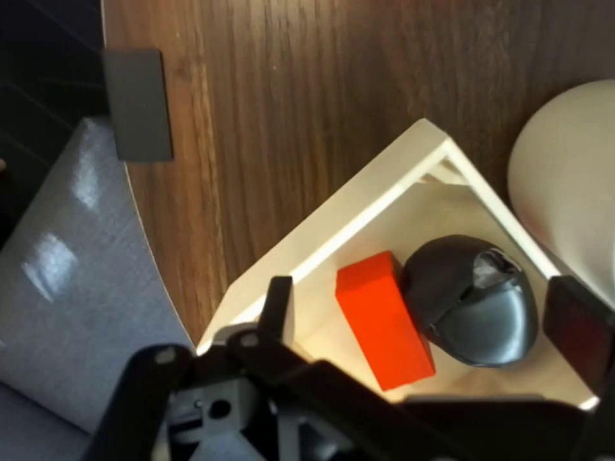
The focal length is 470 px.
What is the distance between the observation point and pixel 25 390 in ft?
3.25

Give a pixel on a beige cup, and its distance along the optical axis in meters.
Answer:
(587, 166), 0.143 meters

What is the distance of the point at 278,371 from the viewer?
10.1 cm

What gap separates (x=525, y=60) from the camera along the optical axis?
0.20 m

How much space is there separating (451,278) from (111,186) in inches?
30.76

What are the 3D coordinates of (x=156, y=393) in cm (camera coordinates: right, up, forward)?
(-3.0, -3.3, 9.7)

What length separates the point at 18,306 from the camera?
3.051 feet

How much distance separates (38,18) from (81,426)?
0.88 meters

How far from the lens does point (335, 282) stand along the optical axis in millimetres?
241

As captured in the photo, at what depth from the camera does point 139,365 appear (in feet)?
0.35

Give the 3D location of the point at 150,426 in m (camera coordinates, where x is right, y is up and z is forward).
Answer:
(-0.029, -0.036, 0.088)

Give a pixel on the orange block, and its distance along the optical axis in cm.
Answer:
(385,320), 20.5 cm

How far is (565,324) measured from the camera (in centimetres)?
14.1

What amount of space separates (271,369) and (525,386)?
159 millimetres

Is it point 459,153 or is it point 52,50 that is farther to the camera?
point 52,50

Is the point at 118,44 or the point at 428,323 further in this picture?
the point at 118,44

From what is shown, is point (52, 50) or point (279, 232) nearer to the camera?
point (279, 232)

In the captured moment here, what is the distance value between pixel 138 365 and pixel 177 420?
1.6 centimetres

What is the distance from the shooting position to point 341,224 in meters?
0.17
